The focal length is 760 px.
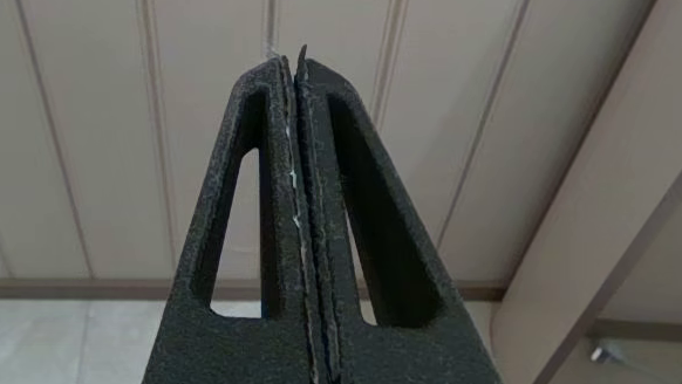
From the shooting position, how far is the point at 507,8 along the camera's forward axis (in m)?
0.70

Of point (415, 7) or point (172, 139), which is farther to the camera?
point (172, 139)

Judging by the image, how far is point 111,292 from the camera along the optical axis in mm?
1038

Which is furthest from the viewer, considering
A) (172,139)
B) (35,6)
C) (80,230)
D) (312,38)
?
(80,230)

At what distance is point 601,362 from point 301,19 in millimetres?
673

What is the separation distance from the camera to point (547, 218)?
94.5 cm

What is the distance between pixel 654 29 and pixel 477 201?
311mm

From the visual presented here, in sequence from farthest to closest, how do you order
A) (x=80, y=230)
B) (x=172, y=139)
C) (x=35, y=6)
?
(x=80, y=230) → (x=172, y=139) → (x=35, y=6)

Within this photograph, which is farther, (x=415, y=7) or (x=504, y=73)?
(x=504, y=73)

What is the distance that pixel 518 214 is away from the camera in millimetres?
972

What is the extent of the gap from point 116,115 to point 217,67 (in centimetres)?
12.6

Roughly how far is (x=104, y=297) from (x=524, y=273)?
0.56 meters

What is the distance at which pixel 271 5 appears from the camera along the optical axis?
669 mm

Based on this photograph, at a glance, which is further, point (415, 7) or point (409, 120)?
point (409, 120)

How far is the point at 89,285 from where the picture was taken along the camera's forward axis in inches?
40.41

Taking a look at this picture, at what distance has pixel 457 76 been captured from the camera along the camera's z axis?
0.77 meters

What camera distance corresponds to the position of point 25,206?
2.864 ft

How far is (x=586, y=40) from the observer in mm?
745

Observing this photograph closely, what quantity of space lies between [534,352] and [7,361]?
0.66 meters

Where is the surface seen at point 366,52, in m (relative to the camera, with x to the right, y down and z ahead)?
(0.023, -0.134, 0.730)

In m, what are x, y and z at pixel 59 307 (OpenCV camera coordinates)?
(-0.387, 0.160, 1.022)

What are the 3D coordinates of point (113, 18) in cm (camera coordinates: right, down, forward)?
(-20.6, -15.7, 65.8)

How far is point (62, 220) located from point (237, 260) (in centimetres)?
25.0
